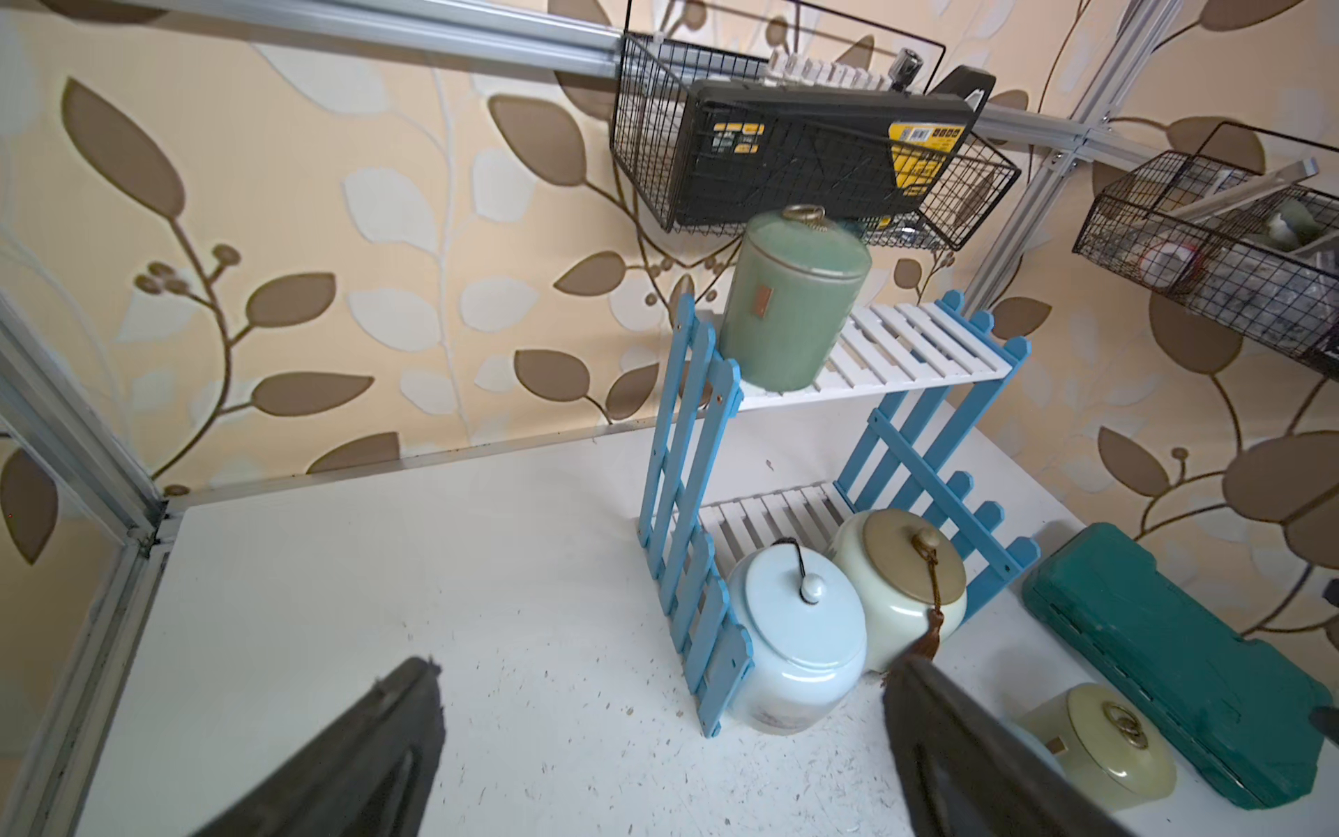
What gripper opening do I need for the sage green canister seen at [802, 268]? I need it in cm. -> 7.3 cm
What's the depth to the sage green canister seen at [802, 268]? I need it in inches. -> 10.4 in
